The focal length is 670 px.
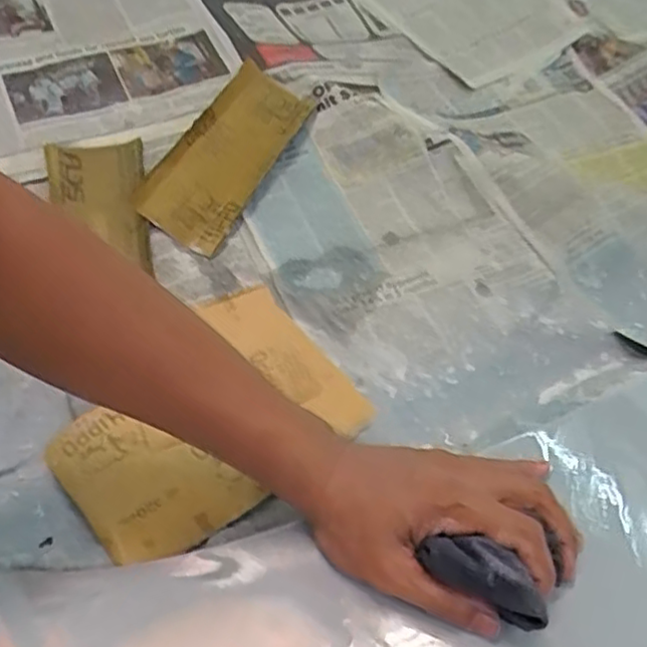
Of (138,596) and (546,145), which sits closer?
(138,596)

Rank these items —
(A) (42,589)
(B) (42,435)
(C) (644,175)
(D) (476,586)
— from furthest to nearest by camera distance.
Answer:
(C) (644,175) > (B) (42,435) > (A) (42,589) > (D) (476,586)

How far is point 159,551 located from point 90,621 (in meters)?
0.059

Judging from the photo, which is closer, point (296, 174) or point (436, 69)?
point (296, 174)

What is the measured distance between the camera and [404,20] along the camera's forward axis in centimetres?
83.9

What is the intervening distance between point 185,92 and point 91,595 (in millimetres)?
487

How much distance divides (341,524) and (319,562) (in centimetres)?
3.8

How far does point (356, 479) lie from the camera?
1.338 ft

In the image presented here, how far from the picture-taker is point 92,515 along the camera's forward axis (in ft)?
1.491

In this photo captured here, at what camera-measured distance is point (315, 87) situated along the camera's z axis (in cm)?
70.3

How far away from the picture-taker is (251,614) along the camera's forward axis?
15.54 inches

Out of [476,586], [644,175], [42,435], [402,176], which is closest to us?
[476,586]

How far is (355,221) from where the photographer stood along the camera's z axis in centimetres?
63.7

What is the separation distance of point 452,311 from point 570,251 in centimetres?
14.2

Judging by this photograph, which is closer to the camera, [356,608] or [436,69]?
[356,608]

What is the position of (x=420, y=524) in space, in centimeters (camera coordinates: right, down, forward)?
(5.6, 11.7, 38.9)

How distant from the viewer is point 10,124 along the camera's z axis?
64.6 centimetres

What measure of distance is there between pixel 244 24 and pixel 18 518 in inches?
22.18

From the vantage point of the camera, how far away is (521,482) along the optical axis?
0.404 m

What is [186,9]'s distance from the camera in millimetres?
761

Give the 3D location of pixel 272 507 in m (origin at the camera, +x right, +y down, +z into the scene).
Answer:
(-0.036, 0.132, 0.478)

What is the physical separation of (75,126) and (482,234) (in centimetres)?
40.6

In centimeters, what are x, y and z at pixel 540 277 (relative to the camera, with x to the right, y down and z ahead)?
(20.6, -4.3, 63.6)
